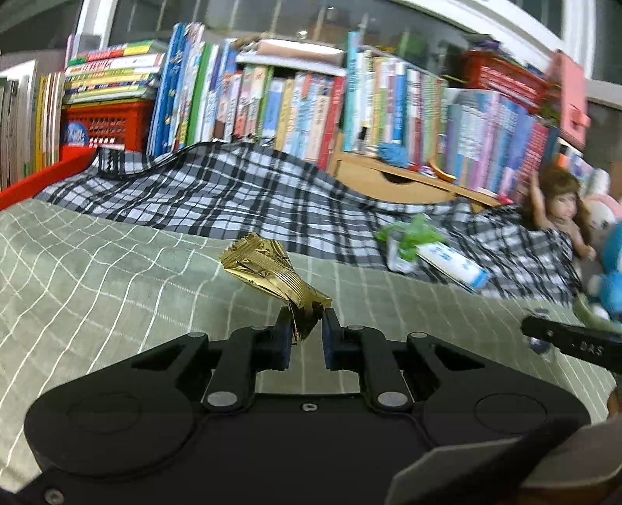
range the spot at pixel 120,138 to the spot at pixel 142,345 (cm) = 45.9
range the spot at pixel 101,67 to the spot at pixel 435,210 (cm) = 74.5
range the spot at pixel 354,85 to the spot at pixel 333,173 (cm) = 18.2
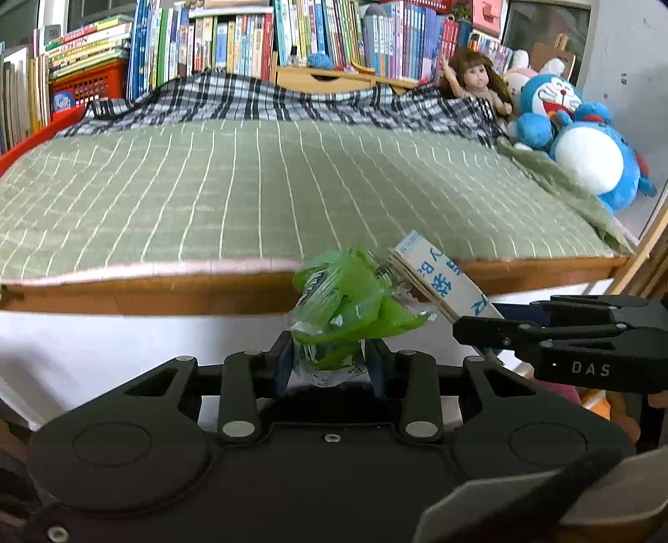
range the spot at pixel 211,359 to the spot at pixel 439,270 (cm) = 29.3
range the spot at pixel 415,143 to the spot at pixel 269,371 (cm) = 47.3
range the spot at pixel 105,224 to the spot at pixel 159,49 (cm) = 60.2
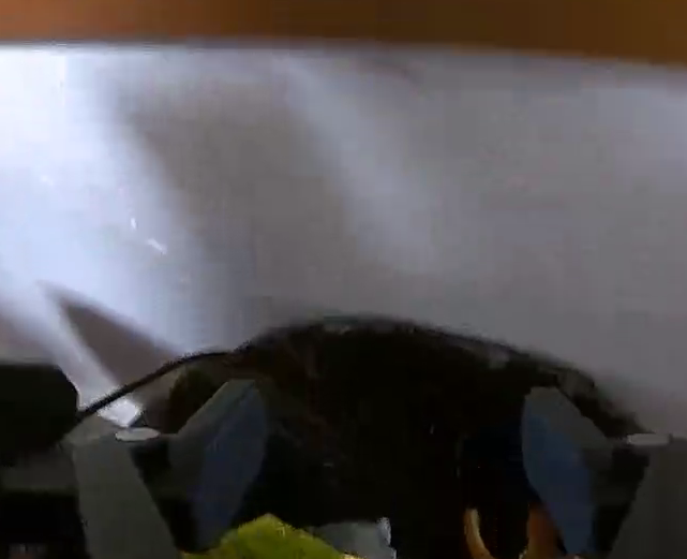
range the spot at pixel 179,342 to the spot at pixel 646,10 (cm) = 43.8
range the spot at pixel 342,370 to the spot at pixel 614,152 (cm) = 20.3
range the spot at pixel 514,4 to the spot at pixel 358,364 (cm) = 24.8
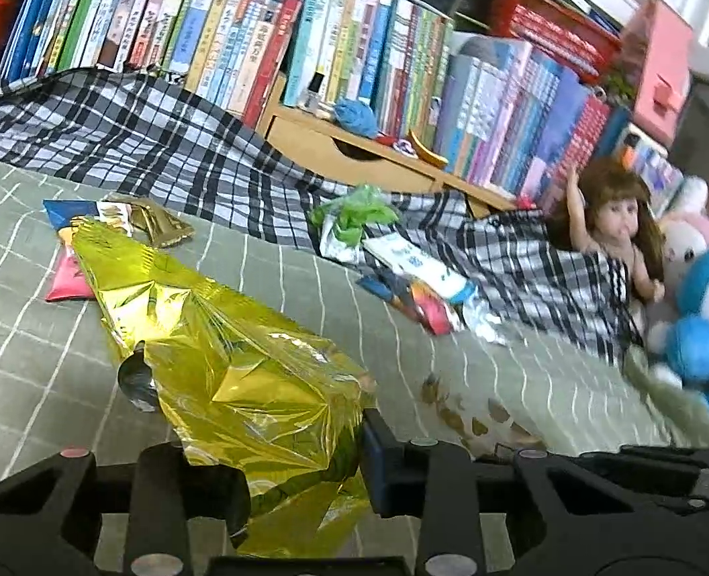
range the spot at pixel 233,489 to the spot at pixel 118,154 (cm) = 46.0
range the spot at pixel 705,308 to the spot at pixel 657,111 (cm) = 37.9
range the spot at pixel 399,42 to the spot at pixel 552,156 (cm) = 29.9
